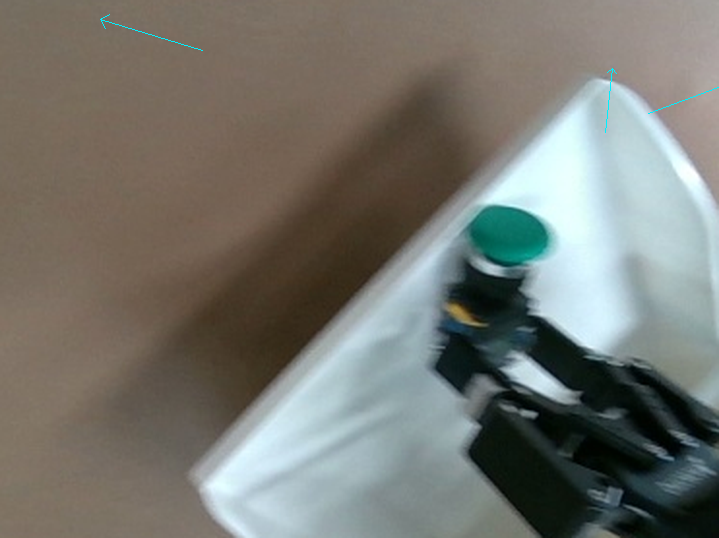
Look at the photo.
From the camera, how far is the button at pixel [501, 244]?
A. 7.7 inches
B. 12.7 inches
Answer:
B. 12.7 inches
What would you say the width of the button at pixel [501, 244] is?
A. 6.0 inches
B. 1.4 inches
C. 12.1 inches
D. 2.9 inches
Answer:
B. 1.4 inches
